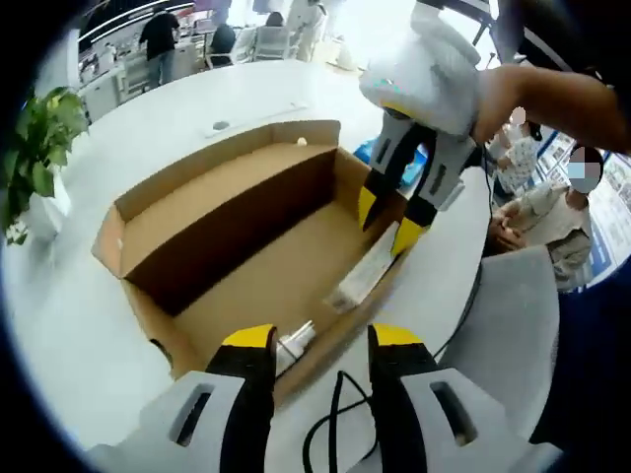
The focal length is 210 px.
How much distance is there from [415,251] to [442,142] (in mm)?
210

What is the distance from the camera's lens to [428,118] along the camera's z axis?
3.67 inches

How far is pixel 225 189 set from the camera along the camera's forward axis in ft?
0.653

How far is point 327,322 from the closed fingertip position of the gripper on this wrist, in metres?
0.109

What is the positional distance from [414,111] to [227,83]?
745mm

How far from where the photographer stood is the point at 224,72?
60.3 cm

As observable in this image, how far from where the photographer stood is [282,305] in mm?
221

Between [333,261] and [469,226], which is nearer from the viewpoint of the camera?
[333,261]

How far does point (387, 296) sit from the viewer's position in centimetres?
25.8

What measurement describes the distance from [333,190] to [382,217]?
0.272 feet

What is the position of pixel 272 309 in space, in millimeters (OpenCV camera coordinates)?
(-56, 83, 216)

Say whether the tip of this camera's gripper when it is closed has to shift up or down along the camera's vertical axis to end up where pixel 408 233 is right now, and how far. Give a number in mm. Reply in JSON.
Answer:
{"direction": "up", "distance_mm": 52}

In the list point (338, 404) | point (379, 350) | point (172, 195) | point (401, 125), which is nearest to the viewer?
point (379, 350)

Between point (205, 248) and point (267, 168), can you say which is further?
point (267, 168)

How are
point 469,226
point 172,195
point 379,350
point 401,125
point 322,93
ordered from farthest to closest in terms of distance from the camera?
point 322,93, point 469,226, point 172,195, point 401,125, point 379,350

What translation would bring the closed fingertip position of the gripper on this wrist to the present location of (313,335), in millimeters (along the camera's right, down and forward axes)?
(-8, 52, 70)

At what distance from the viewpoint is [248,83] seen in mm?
544

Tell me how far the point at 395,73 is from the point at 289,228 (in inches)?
8.81

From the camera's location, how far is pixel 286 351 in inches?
6.81

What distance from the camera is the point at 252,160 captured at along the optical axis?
26.9 cm

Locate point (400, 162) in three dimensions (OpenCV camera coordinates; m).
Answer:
(0.073, -0.068, 0.178)

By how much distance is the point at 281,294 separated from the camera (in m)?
0.228

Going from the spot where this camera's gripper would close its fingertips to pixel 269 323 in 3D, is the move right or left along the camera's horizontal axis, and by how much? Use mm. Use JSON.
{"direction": "left", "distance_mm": 56}

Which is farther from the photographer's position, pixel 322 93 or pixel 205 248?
pixel 322 93

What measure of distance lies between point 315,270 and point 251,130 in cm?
25.1

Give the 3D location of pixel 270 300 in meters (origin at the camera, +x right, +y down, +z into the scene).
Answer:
(-0.059, 0.073, 0.222)

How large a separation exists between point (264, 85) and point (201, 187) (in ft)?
1.809
